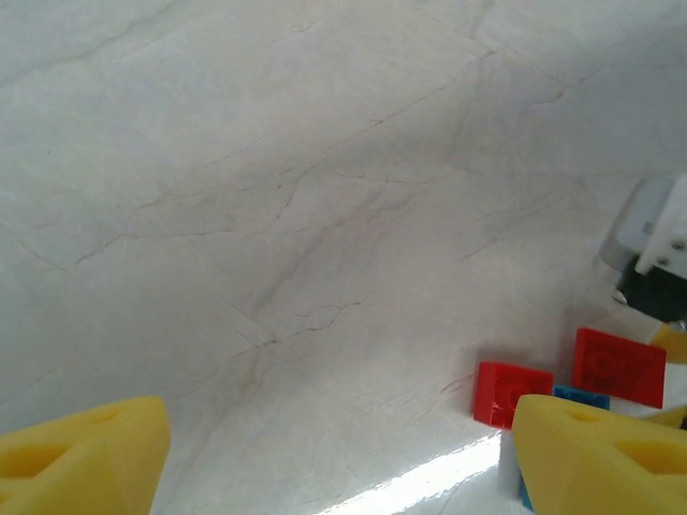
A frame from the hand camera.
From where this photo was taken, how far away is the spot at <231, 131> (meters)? The depth is 0.252m.
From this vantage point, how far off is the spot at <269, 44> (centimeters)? About 26.7cm from the camera.
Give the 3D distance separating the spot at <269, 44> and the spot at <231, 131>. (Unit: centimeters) Roughly 6.6cm.
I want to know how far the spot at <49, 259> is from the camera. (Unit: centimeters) Roughly 22.5cm from the viewpoint.
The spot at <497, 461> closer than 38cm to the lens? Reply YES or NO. YES
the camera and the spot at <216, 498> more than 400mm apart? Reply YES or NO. NO
